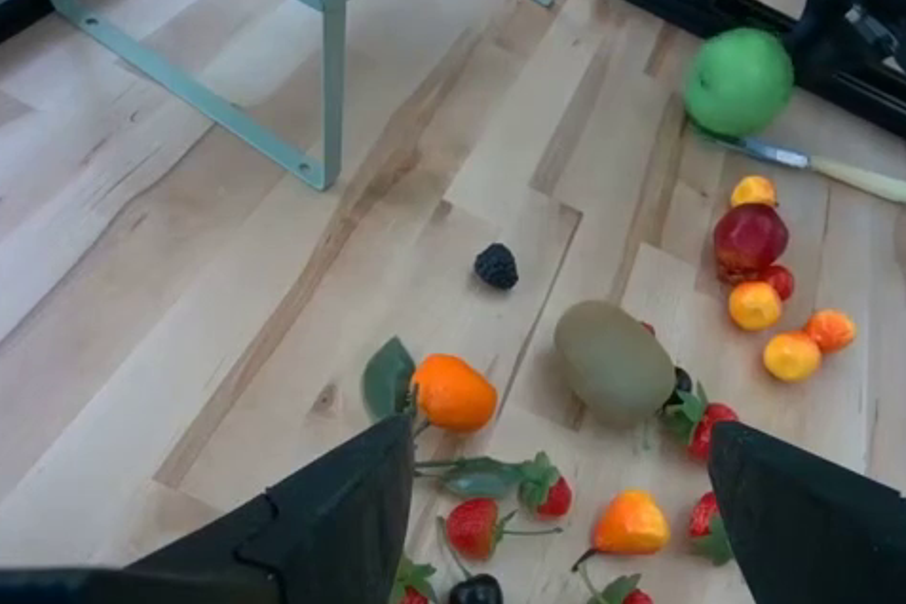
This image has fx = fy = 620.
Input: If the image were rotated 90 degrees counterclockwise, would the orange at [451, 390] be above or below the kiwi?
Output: below
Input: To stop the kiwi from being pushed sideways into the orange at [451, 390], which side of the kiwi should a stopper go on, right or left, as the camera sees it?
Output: left
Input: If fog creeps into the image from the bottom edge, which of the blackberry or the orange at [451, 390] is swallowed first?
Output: the orange
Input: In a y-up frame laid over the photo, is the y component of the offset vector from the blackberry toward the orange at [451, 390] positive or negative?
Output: negative
